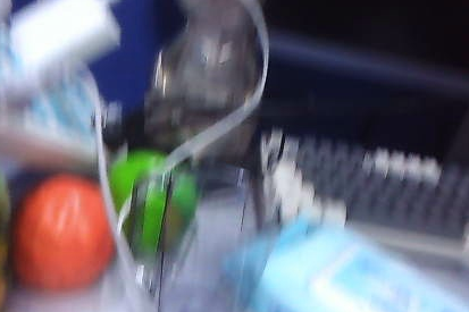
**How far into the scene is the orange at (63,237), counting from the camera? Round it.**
That's 35 cm.

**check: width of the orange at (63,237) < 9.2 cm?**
Yep.

